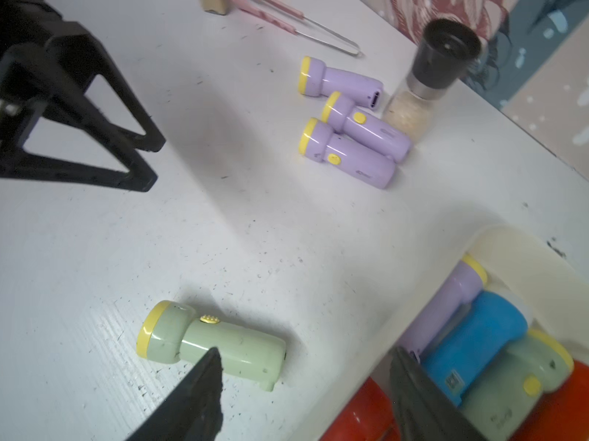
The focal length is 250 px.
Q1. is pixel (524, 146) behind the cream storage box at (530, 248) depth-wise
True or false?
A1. True.

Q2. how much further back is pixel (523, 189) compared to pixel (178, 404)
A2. Approximately 26.7 centimetres.

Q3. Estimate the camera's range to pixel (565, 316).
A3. Approximately 23.9 centimetres.

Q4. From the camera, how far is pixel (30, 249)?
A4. Approximately 27.3 centimetres.

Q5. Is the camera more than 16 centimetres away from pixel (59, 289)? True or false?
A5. True.

